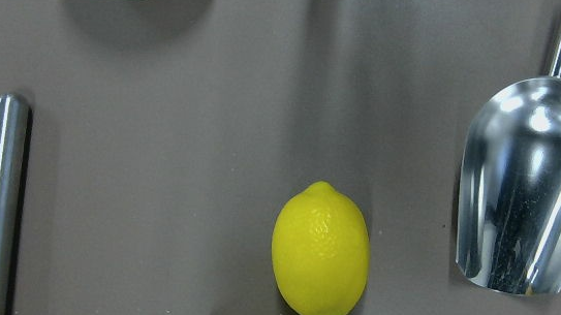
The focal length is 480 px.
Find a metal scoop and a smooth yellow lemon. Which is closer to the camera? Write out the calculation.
Metal scoop: pixel (544, 149), depth ≈ 31.8 cm
Smooth yellow lemon: pixel (319, 245), depth ≈ 28.9 cm
Compare the depths: 28.9 < 31.8
Answer: smooth yellow lemon
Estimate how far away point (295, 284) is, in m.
0.292
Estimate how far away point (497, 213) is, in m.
0.324
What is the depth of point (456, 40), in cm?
36.5
